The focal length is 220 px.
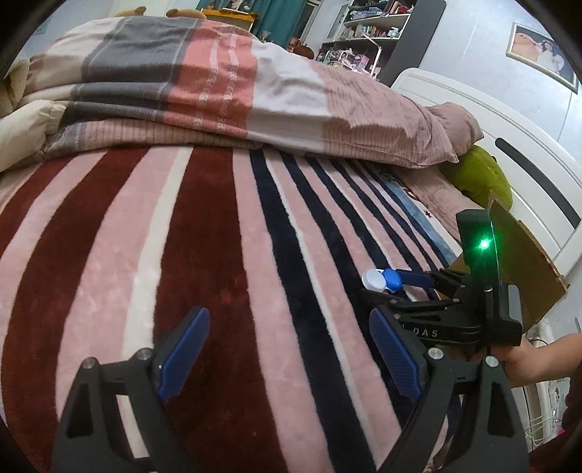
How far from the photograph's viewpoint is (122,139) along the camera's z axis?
9.94 inches

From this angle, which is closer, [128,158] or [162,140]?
[128,158]

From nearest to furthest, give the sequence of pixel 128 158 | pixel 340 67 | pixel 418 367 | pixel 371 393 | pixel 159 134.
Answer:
1. pixel 418 367
2. pixel 371 393
3. pixel 128 158
4. pixel 159 134
5. pixel 340 67

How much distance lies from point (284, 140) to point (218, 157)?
13.9cm

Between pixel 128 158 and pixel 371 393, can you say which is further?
pixel 128 158

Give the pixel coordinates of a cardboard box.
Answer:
(524,254)

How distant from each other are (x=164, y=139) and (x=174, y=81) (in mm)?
110

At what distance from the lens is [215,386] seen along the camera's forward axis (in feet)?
0.380

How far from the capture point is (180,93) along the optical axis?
0.275 meters

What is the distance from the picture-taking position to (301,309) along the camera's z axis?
0.612 feet

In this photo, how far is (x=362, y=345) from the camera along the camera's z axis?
179 millimetres

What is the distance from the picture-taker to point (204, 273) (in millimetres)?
177

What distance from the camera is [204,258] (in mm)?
187

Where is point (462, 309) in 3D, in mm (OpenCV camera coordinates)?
(144, 53, 140)

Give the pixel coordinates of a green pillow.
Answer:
(479, 174)

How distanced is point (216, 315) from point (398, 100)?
0.673m

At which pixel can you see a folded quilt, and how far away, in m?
(218, 91), 0.312 m

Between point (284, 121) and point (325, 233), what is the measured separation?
0.809ft

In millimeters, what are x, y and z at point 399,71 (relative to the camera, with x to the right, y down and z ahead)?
(759, -1205, 1044)

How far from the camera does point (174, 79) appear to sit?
263 millimetres

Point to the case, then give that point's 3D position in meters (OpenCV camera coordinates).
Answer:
(382, 281), at (0.103, 0.039, 0.232)
